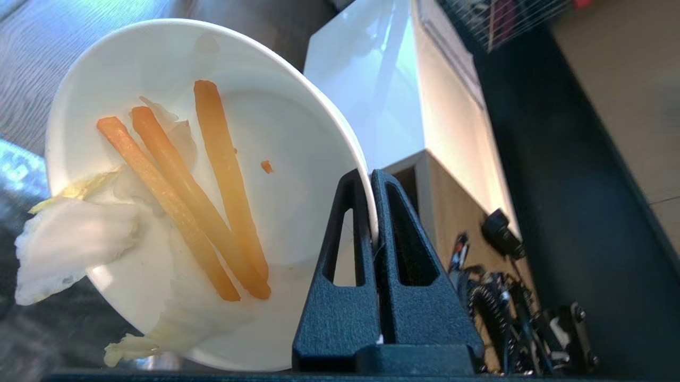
the spot at [617, 335] camera depth ... 563 millimetres
measured depth of the spot at [625, 346] ... 551 millimetres
distance from the scraps at pixel [180, 191] to the spot at [615, 156] ... 794 millimetres
viewer distance to the scraps at pixel [180, 191] ... 165 millimetres
